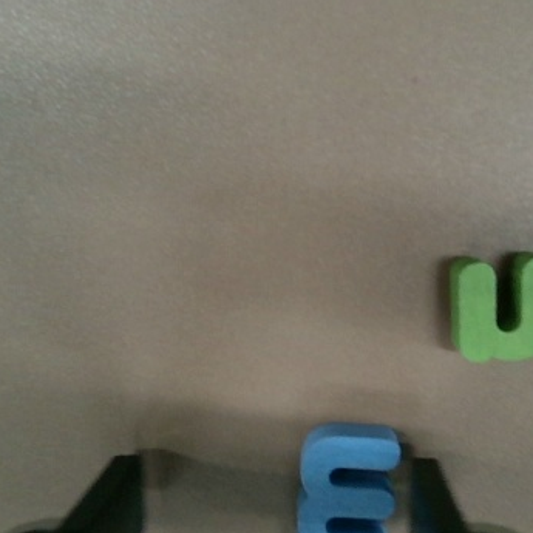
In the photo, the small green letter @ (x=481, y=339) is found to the right of the gripper.
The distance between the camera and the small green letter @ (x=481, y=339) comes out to 5.4 inches.
